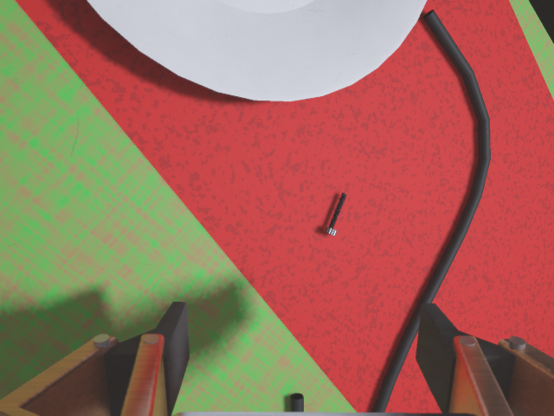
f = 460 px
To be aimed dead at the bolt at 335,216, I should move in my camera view up.
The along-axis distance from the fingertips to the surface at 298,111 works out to 80 mm.
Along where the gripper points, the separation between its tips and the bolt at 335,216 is 73 mm.
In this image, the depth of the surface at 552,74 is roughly 297 mm.
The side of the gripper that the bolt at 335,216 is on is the right.
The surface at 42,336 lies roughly 106 mm from the fingertips.
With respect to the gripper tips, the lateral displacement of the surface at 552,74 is 167 mm right.
